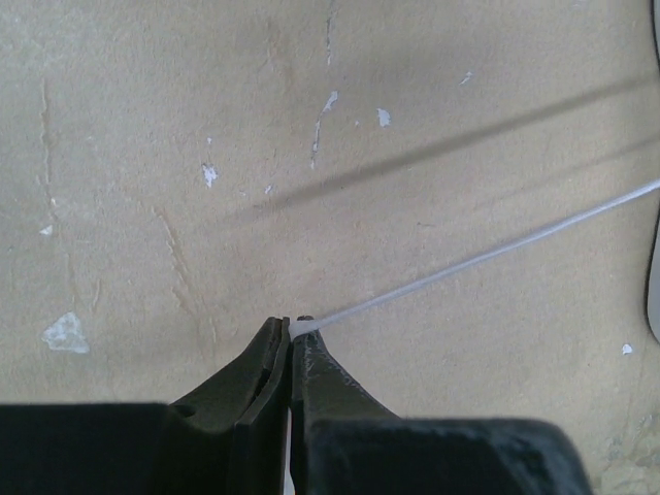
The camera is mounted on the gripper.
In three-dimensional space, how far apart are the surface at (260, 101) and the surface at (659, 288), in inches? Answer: Estimated: 7.5 in.
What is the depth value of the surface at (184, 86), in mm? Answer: It's 161 mm away.
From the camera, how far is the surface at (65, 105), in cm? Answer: 15.5 cm or so.
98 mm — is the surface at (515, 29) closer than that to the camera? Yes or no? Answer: No
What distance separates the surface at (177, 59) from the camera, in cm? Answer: It's about 15.9 cm away.
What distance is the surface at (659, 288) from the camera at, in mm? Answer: Somewhere near 201 mm.
